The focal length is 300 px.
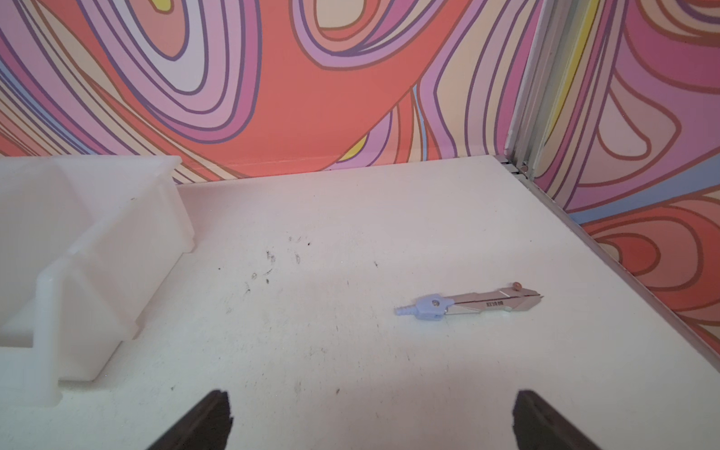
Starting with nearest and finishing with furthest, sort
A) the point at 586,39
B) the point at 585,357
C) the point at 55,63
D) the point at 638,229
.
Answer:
the point at 585,357 < the point at 638,229 < the point at 586,39 < the point at 55,63

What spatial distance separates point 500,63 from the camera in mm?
404

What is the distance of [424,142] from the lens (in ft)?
1.49

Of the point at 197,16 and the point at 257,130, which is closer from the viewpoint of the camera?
the point at 197,16

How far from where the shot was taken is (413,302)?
243 millimetres

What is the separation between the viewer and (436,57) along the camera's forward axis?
39.5 cm

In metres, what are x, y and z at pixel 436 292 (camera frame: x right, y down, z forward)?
(0.063, 0.053, 0.250)

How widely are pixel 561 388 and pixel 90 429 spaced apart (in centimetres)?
28.7

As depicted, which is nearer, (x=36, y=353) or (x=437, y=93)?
(x=36, y=353)

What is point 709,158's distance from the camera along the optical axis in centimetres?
22.9

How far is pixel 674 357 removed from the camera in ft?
0.65

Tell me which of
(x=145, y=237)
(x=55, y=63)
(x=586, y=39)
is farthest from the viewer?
(x=55, y=63)

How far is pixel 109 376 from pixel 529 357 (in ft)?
0.93

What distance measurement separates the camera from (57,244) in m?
0.28

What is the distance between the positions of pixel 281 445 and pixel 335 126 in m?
0.36

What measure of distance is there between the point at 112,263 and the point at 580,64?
481 millimetres

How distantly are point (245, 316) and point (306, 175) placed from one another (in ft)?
0.71

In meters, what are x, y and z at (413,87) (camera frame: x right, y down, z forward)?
(0.073, -0.172, 0.412)

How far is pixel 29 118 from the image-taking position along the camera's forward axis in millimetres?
387

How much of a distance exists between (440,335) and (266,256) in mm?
171

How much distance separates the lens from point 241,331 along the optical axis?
22.9cm

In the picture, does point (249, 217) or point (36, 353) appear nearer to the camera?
point (36, 353)

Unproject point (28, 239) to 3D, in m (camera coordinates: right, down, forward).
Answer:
(-0.268, 0.012, 0.255)
